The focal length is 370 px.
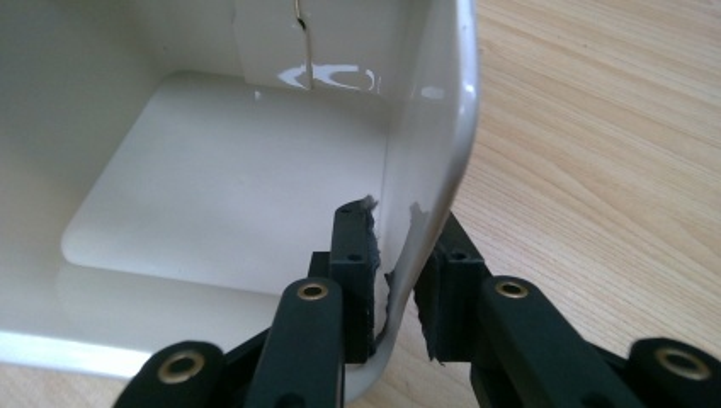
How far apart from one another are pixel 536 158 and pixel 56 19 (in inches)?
8.94

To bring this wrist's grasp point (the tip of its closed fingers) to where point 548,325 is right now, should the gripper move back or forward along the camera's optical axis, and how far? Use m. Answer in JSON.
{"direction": "back", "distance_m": 0.053}

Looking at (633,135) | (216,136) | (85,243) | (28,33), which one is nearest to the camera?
(28,33)

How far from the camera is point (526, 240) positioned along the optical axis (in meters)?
0.171

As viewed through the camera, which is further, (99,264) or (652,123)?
(652,123)

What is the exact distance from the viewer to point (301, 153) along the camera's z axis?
18.7 cm

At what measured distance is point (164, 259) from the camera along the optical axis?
15.1cm

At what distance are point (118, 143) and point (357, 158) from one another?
0.120 m

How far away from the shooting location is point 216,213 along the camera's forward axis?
0.551ft

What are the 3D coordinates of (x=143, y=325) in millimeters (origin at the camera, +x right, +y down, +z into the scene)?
(-74, 42, 125)

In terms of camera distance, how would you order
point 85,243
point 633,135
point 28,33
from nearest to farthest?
point 28,33, point 85,243, point 633,135

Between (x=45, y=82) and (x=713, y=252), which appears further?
(x=713, y=252)

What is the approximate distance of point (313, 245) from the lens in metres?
0.163

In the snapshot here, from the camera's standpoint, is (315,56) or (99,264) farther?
(315,56)

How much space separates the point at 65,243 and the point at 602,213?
0.245 metres

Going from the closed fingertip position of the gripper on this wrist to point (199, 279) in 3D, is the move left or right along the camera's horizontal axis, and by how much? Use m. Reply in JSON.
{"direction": "left", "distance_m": 0.072}

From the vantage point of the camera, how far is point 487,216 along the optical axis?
176 millimetres

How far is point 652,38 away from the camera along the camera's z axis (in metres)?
0.260

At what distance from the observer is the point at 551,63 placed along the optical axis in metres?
0.239

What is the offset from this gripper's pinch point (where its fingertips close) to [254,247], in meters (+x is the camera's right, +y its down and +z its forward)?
(-0.055, 0.012, 0.048)

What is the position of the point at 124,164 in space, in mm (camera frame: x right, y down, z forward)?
(-114, -19, 179)

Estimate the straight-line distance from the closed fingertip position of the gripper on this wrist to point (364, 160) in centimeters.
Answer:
8.0

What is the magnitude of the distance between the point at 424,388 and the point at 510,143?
0.438 feet

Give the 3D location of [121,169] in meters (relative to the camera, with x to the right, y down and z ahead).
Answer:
(-0.115, -0.017, 0.177)

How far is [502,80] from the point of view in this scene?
22.8 cm

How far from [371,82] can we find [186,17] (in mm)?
102

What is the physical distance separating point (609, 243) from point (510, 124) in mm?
80
